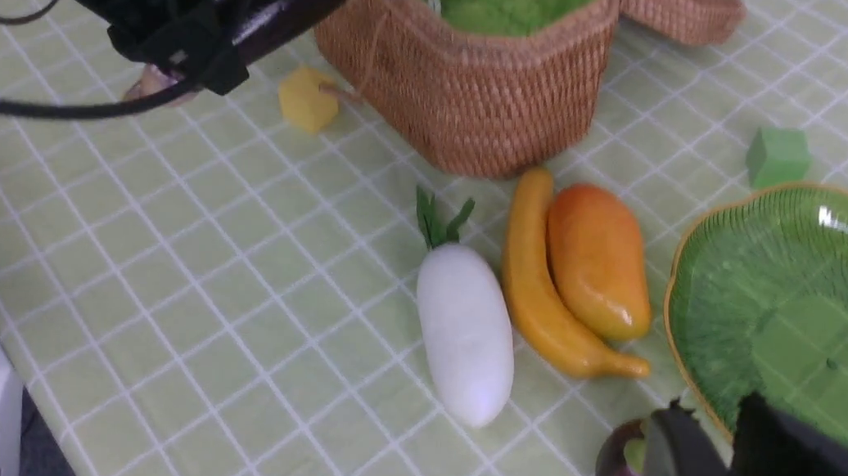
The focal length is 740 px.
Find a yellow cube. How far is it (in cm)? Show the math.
Position in the image: (305, 100)
Opposite edges: (288, 76), (330, 123)
Size in pixels = sqrt((330 - 288)**2 + (123 - 76)**2) = 63 px
Actual size ~ 5.1 cm
Distance from the camera = focal length * actual size / size in pixels = 740 * 5.1 / 63 = 59.9 cm
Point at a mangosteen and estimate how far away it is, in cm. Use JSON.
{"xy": [616, 474], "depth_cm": 43.2}
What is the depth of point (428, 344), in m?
0.497
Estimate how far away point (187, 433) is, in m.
0.488
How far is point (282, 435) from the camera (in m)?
0.488
